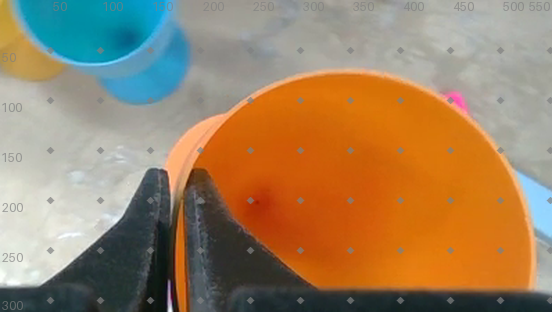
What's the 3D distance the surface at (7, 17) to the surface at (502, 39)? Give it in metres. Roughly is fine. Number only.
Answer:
0.35
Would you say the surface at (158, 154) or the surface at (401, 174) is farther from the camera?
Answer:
surface at (158, 154)
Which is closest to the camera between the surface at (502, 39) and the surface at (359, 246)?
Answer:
surface at (359, 246)
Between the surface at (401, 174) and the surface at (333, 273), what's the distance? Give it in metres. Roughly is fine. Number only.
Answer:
0.04
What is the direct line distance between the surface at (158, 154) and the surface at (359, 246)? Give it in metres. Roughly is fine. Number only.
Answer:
0.29
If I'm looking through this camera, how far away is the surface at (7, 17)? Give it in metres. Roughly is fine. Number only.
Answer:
0.30
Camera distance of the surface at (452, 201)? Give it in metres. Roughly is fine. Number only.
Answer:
0.16
